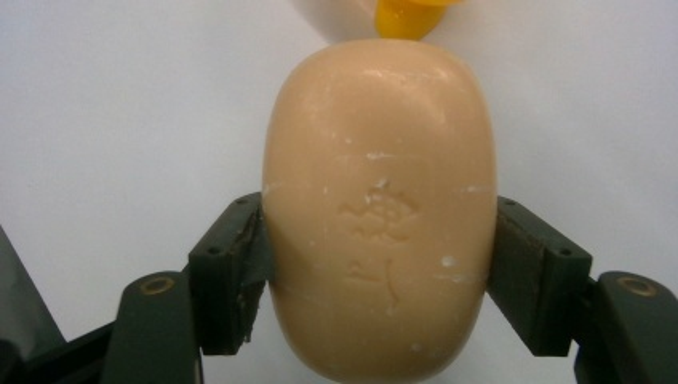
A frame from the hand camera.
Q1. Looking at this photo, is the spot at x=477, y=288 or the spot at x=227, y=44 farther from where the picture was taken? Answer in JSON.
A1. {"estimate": "spot at x=227, y=44"}

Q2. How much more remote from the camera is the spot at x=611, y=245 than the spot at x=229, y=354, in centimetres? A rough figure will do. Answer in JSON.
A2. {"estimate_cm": 8}

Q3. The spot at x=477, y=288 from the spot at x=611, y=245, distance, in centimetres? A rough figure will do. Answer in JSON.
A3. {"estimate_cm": 11}

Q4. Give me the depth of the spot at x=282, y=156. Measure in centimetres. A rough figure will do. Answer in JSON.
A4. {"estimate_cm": 8}

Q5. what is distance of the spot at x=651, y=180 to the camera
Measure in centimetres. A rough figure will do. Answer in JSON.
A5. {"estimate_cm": 16}

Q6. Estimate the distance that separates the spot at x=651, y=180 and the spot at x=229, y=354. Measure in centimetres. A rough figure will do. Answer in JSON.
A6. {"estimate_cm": 19}

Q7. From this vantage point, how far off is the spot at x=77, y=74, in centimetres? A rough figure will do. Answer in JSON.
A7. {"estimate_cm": 17}

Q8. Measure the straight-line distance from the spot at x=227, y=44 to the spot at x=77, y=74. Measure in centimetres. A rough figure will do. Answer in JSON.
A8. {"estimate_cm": 8}

